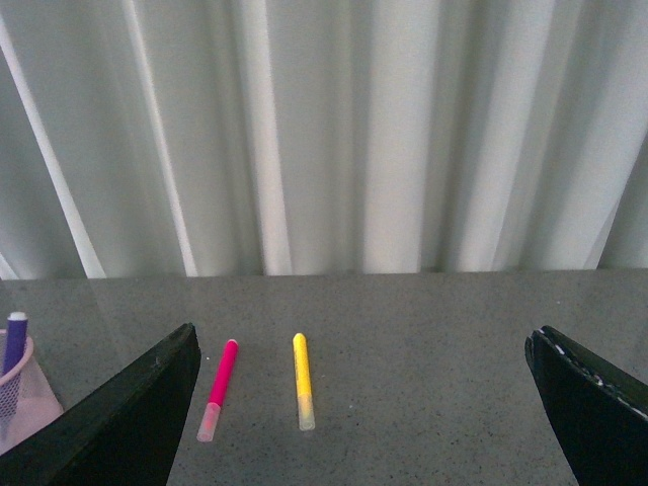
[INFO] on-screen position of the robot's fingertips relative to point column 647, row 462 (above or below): above
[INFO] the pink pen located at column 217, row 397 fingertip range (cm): 37.8
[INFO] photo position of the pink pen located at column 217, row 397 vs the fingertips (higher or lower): lower
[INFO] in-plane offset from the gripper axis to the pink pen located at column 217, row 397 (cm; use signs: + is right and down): (-12.4, 28.4)
